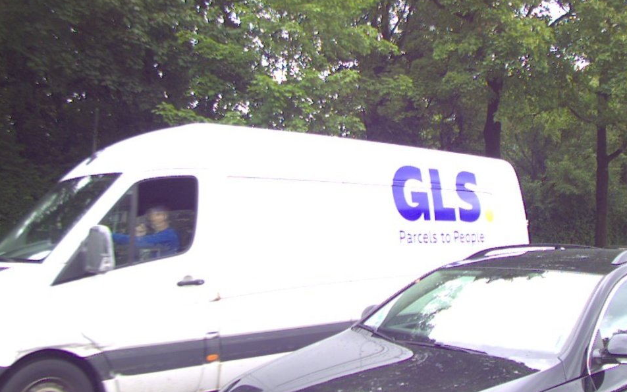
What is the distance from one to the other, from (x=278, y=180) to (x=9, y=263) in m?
2.36

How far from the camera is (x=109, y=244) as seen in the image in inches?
192

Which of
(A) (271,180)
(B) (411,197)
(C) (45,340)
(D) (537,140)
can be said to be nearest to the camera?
(C) (45,340)

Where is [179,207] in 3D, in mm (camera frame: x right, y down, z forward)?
(-1309, 121, 6447)

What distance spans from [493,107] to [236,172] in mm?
13586

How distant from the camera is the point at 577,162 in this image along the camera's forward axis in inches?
1205

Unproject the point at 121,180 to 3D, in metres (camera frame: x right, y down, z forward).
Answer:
(-1.56, -0.12, 5.38)

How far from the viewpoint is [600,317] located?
3961 millimetres

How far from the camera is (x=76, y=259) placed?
4.84m

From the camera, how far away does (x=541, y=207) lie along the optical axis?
98.5 ft

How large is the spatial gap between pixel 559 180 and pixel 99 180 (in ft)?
90.4

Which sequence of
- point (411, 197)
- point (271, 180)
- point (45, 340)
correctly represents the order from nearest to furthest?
point (45, 340) < point (271, 180) < point (411, 197)

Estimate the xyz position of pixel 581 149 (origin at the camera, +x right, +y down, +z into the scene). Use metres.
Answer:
(13.01, -2.15, 31.70)

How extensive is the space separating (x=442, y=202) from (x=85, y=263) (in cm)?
416

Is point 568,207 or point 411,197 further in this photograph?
point 568,207

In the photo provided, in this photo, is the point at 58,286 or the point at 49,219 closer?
the point at 58,286

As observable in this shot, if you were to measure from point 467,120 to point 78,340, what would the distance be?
2633cm

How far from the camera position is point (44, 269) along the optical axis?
4732 mm

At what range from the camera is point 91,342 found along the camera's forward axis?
481 centimetres

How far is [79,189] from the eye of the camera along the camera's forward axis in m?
6.56

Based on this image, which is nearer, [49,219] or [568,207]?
[49,219]

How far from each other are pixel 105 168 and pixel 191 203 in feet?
2.93

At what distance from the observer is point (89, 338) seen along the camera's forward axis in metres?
4.82
